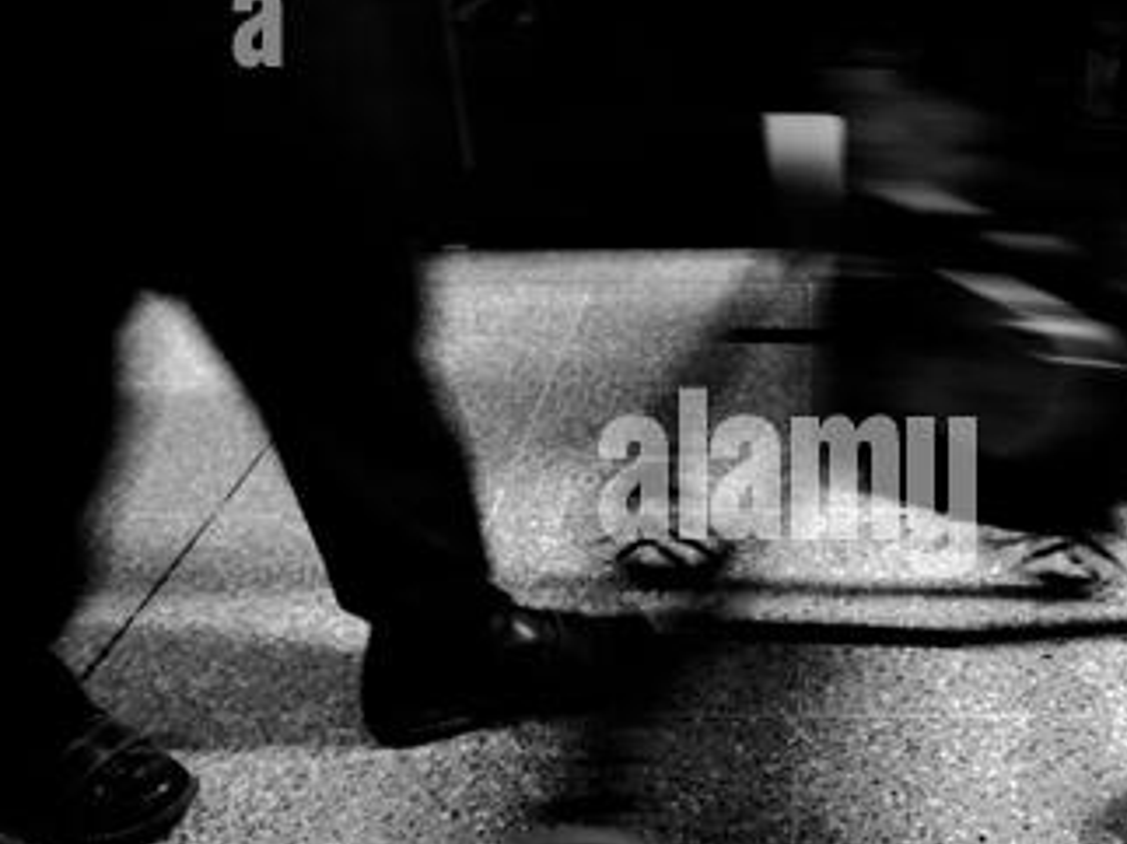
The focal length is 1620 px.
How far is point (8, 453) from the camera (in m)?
1.417
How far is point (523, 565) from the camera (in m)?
1.796
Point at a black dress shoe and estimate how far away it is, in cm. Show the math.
Location: (495, 670)
Edge pixels: (362, 695), (652, 642)
Size in pixels = √((652 - 362)² + (695 - 642)²) = 295 px
Physical size ≈ 28.0 cm
Depth = focal length · physical size / size in pixels = 1620 · 28.0 / 295 = 153.8 cm
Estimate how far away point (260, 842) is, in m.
1.454
